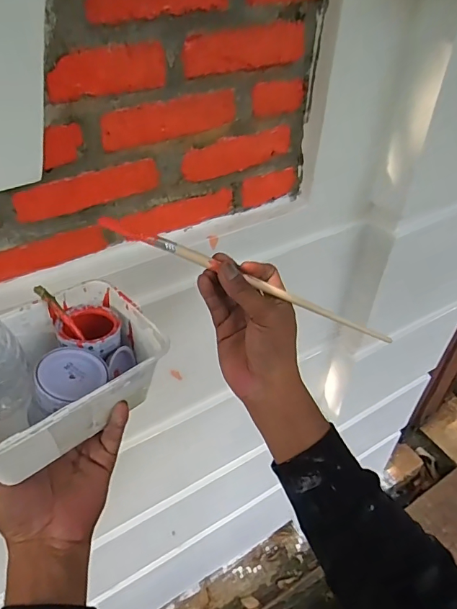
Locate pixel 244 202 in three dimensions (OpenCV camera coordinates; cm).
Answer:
(2.2, -13.9, 58.6)

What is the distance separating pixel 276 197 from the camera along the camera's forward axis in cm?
60.8

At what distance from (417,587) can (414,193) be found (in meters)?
0.938

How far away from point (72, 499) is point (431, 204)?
101.0 centimetres

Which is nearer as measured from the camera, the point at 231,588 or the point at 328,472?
the point at 328,472

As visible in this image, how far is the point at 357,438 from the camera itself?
1419 millimetres

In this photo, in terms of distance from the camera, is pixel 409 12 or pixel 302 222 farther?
pixel 302 222

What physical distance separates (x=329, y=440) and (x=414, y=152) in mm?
414

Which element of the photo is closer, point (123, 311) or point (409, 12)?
point (123, 311)

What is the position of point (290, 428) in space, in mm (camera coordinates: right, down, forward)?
(56, 111, 384)

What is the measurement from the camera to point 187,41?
42.0cm

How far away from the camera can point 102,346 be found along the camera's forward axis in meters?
0.381

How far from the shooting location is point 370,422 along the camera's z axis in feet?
4.516

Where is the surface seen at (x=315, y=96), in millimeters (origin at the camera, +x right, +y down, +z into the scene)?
(106, -254, 527)

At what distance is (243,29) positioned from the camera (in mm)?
440

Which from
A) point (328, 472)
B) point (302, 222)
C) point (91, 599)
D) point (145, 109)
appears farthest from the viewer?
point (91, 599)

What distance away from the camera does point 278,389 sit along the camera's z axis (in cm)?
38.8

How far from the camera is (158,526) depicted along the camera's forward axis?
1.035m

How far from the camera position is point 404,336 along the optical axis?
1.197 m

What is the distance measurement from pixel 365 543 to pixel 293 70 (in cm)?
49.7

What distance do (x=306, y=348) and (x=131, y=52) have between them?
0.660 m

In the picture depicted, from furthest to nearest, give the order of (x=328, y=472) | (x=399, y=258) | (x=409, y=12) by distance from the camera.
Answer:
(x=399, y=258) > (x=409, y=12) > (x=328, y=472)

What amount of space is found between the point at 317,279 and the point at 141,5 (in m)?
0.527
